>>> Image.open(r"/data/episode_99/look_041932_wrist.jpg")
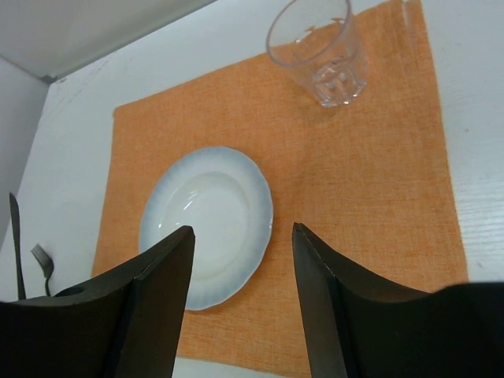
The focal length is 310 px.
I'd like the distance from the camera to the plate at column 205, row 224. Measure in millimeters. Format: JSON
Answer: {"estimate_mm": 370}
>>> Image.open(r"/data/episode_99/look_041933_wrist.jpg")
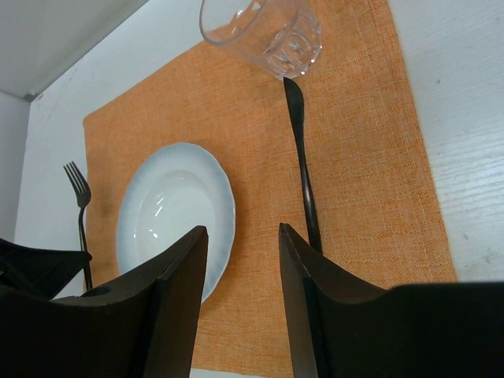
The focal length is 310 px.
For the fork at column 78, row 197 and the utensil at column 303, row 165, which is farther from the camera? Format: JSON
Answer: {"estimate": "fork"}
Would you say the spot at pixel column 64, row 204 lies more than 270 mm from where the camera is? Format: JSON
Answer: {"estimate": true}
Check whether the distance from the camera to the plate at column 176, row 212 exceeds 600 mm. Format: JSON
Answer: {"estimate": false}
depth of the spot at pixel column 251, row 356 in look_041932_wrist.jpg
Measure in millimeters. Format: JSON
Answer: {"estimate_mm": 297}
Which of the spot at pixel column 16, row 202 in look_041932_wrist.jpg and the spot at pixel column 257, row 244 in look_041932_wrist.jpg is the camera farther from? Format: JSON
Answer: {"estimate": "spot at pixel column 16, row 202 in look_041932_wrist.jpg"}
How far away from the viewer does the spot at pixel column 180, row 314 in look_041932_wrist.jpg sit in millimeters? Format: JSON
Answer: {"estimate_mm": 121}
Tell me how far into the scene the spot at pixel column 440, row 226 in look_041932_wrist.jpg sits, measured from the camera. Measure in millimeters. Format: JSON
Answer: {"estimate_mm": 253}
